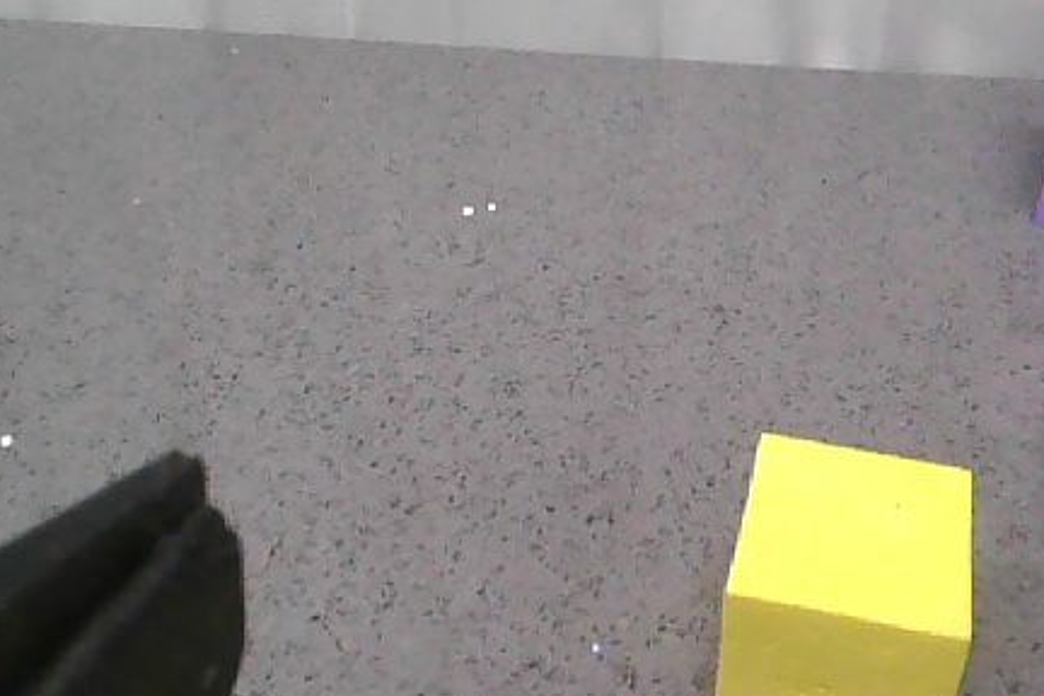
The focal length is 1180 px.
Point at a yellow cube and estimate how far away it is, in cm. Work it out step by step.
Pixel: (847, 610)
Opposite edges: (729, 587), (971, 635)
Apparent size = √((971 - 729)² + (635 - 587)²) = 247 px
Physical size ≈ 5.9 cm
Distance = focal length · physical size / apparent size = 1180 · 5.9 / 247 = 28.2 cm
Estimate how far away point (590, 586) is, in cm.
37.0
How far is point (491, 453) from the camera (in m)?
0.418
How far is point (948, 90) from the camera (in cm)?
68.0
